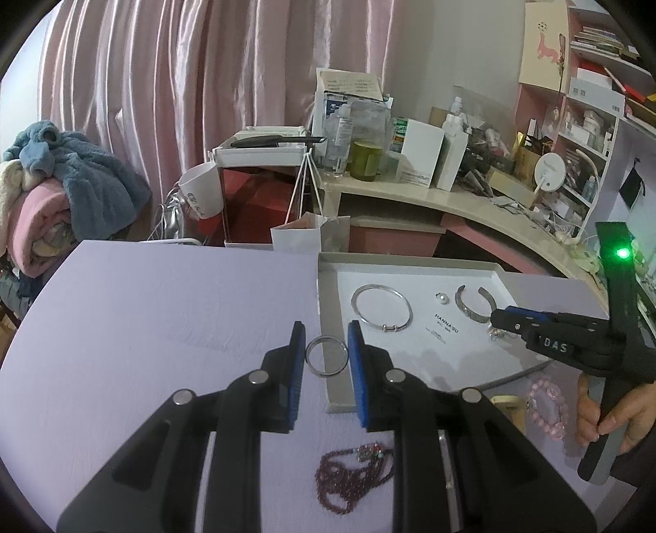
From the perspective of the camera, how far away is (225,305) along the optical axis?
26.2 centimetres

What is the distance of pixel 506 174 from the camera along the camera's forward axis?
756mm

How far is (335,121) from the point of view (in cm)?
54.2

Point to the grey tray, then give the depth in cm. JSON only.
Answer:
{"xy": [410, 262], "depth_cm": 33.1}

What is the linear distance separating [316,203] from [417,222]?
304mm

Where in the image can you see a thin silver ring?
(327, 356)

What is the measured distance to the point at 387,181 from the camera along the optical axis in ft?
2.17

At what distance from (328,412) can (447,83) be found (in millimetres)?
1140

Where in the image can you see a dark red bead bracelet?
(352, 476)

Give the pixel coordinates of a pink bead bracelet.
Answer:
[547,404]

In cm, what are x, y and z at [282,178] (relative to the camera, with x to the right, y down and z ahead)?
(-13.6, -27.2, 72.8)

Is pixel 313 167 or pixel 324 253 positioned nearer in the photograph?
pixel 324 253

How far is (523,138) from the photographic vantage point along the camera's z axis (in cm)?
80.5

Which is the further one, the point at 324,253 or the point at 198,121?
the point at 198,121

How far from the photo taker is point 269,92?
0.68 metres

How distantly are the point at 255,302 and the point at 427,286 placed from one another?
223 mm

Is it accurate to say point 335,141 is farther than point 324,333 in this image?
Yes

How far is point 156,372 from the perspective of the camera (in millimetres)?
185

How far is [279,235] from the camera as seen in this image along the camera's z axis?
1.866 feet

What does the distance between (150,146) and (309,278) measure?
908 millimetres

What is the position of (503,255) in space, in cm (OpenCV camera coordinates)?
(51.8, -3.6, 60.9)
